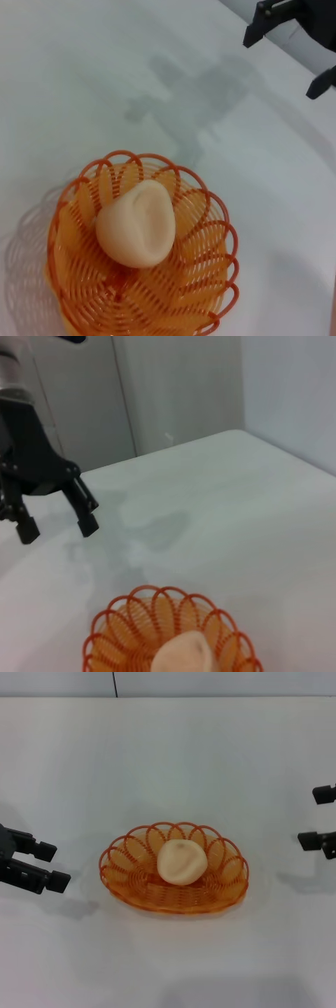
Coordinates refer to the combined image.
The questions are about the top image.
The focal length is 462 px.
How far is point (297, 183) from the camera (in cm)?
52.2
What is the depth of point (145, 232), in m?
0.330
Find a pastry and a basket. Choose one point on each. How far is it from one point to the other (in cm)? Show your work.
Pastry: at (135, 224), depth: about 32.7 cm
Basket: at (195, 291), depth: about 33.7 cm
Offset across the image: about 6.6 cm
Depth offset = 33.7 - 32.7 = 1.0 cm
Distance = sqrt(offset across the image^2 + depth offset^2) = sqrt(6.6^2 + 1.0^2) = 6.7 cm
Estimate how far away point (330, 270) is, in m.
0.455
